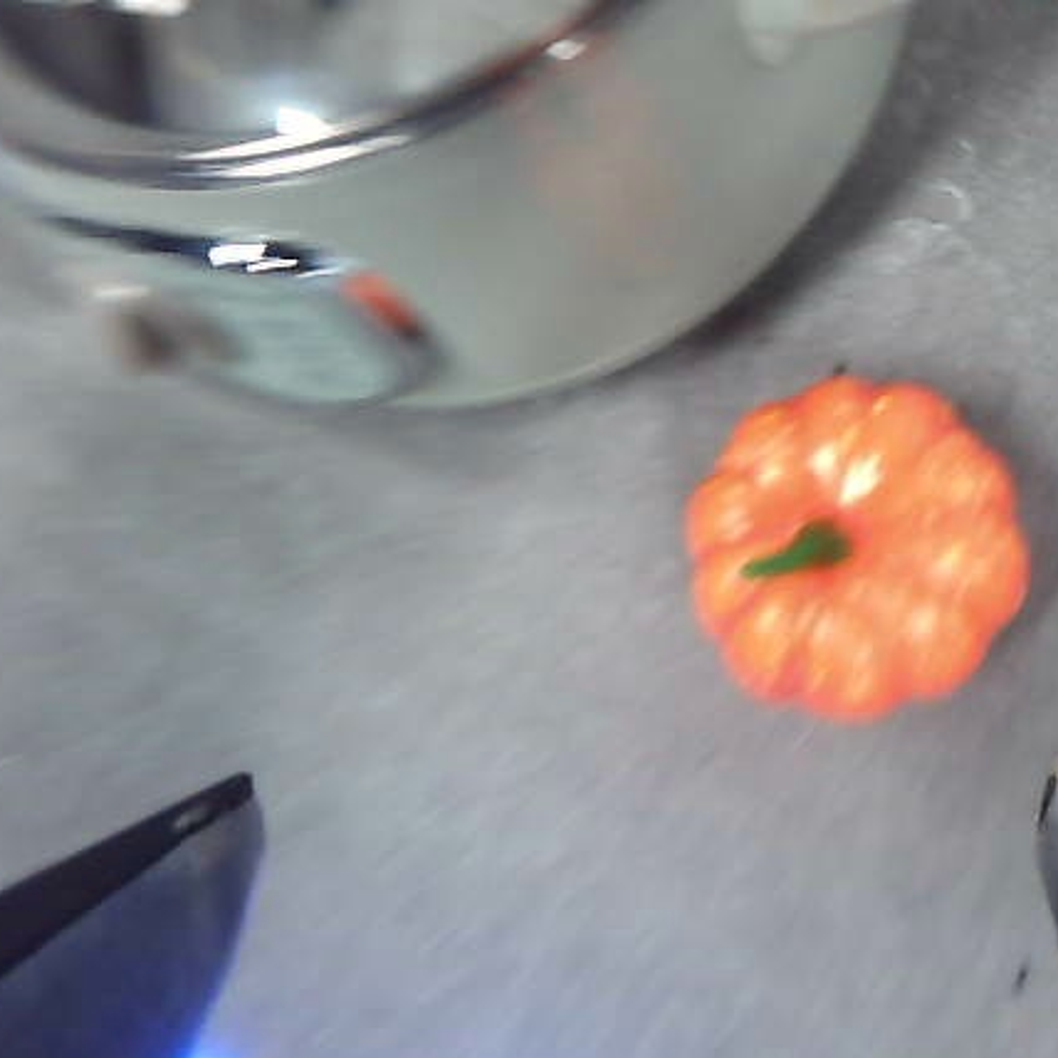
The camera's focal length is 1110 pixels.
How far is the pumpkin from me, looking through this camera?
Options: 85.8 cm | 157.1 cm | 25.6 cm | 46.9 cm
25.6 cm
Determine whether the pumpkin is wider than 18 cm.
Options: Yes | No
No
